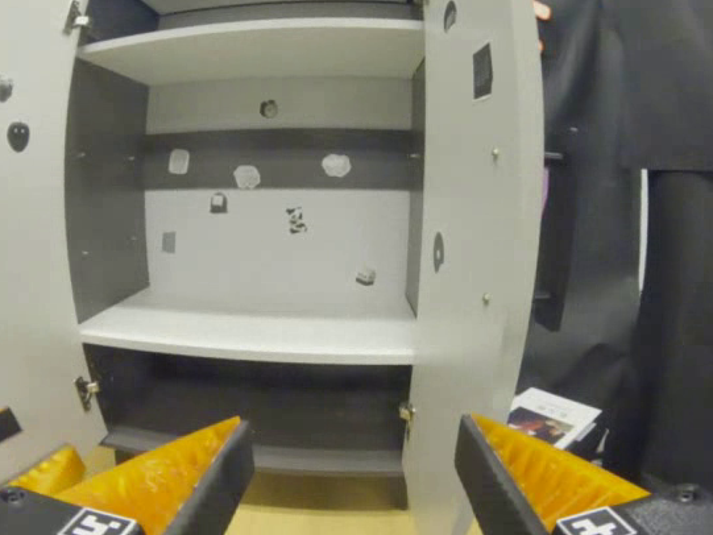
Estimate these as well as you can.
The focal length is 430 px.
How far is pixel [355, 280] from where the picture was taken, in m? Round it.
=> 0.78 m.
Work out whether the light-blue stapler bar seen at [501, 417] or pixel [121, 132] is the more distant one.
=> Not in frame.
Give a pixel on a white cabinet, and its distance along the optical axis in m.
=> [260, 171], 0.74 m
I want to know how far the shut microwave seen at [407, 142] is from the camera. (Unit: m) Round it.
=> Not in the image.
